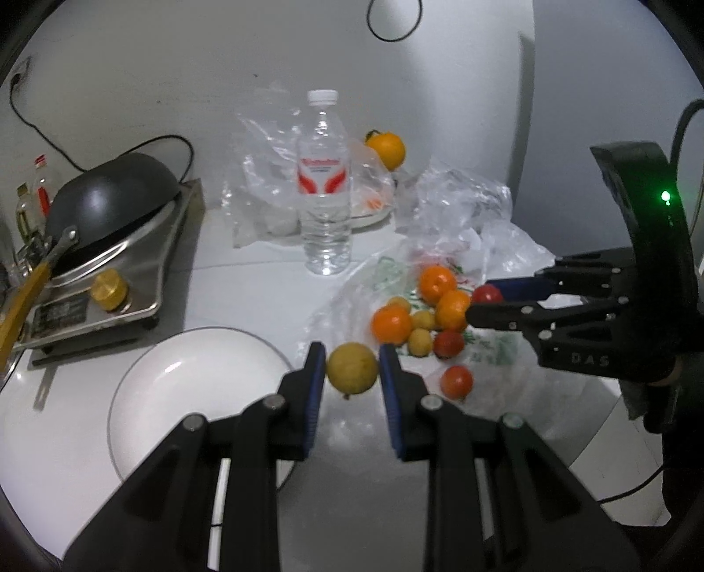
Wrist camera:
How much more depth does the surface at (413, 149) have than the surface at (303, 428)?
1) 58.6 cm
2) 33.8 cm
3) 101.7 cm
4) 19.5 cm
1

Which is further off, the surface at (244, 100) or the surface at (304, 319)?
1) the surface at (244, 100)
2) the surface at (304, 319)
1

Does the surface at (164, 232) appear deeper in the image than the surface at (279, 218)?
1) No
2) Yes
1

